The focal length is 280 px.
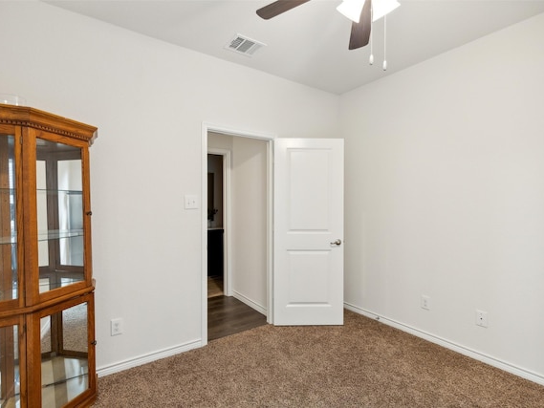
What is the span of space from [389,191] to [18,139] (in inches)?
121

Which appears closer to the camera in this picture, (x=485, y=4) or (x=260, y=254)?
(x=485, y=4)

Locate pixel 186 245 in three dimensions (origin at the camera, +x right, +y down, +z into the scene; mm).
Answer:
(-766, 368, 2513)

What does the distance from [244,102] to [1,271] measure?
89.4 inches

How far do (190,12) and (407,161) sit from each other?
7.74 feet

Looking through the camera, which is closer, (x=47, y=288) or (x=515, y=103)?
(x=47, y=288)

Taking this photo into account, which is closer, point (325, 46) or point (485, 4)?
point (485, 4)

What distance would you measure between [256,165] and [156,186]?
1429mm

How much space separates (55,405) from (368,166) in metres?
3.32

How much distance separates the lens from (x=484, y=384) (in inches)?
82.5

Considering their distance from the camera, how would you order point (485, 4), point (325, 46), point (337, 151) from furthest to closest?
point (337, 151) → point (325, 46) → point (485, 4)

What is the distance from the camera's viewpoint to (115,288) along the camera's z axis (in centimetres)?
217

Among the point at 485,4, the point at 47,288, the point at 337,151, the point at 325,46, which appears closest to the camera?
the point at 47,288

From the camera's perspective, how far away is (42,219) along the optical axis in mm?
1558

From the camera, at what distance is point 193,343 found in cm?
255

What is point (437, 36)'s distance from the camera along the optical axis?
7.71 ft

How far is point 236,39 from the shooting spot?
7.68ft

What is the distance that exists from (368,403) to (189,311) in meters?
1.57

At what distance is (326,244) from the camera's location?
3.08 metres

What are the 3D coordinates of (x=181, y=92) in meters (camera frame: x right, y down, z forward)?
(-0.80, -0.98, 2.47)

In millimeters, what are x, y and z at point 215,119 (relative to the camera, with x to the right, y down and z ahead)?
(-537, -797, 2663)

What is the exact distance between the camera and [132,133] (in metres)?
2.23

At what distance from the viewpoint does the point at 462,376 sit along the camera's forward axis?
218 cm
